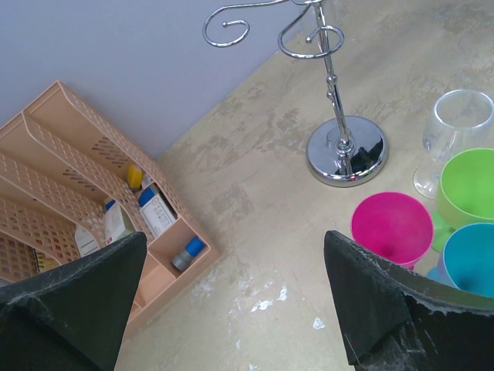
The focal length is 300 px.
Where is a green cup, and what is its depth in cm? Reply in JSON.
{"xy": [465, 189], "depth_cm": 37.5}
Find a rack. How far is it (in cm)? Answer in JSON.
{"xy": [65, 160], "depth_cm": 50.9}
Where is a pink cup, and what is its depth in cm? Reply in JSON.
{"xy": [391, 224], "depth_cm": 38.7}
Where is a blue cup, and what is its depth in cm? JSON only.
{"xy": [465, 264], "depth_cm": 35.5}
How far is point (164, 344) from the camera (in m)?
0.525
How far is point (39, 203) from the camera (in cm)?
62.2
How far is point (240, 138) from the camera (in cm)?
67.4
